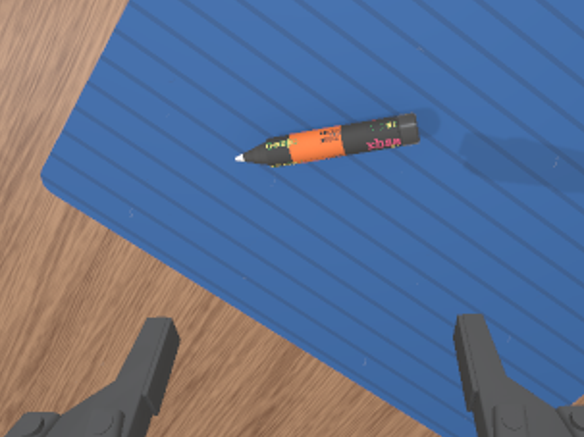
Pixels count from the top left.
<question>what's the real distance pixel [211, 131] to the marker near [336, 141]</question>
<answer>6.6 centimetres</answer>
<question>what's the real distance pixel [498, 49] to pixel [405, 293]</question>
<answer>13.7 centimetres</answer>
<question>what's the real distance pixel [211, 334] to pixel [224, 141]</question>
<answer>12.1 centimetres</answer>
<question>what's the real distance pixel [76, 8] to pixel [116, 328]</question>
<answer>18.3 centimetres</answer>
